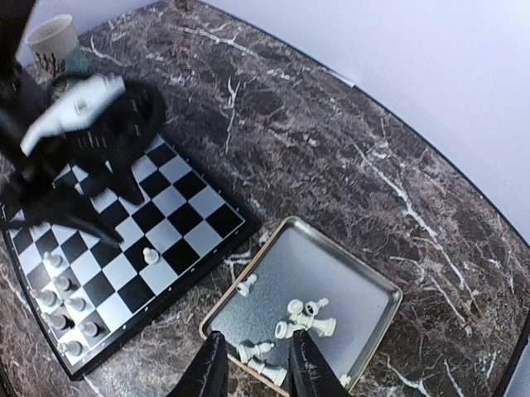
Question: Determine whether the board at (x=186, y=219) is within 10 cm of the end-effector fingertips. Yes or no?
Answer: No.

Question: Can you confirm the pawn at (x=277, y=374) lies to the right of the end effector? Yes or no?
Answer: Yes.

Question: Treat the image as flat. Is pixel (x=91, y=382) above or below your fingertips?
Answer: Below.

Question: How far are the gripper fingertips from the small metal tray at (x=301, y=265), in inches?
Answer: 8.8 in.

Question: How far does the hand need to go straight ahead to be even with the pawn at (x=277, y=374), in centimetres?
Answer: 8.2 cm.

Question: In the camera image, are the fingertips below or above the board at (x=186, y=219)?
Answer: Below.

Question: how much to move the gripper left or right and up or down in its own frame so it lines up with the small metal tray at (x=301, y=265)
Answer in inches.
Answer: 1.9 in to the right and 4.5 in down.

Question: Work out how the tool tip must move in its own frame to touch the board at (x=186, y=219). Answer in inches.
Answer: 3.2 in to the left, 2.7 in down and 8.3 in forward.

